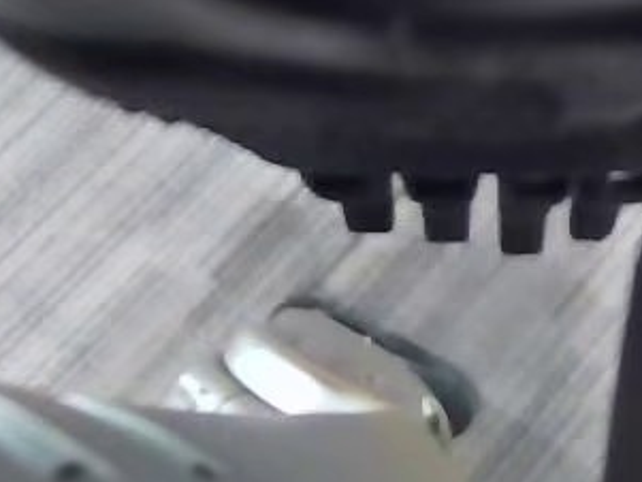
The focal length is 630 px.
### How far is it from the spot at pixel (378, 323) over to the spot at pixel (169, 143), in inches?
~9.3 inches

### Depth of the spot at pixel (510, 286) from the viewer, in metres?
~0.567 metres

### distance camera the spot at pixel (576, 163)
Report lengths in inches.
~2.5 inches

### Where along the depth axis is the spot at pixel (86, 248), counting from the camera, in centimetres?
~61.0 centimetres

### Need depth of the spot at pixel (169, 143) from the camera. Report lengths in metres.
~0.607 metres

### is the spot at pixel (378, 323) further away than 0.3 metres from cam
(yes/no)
yes

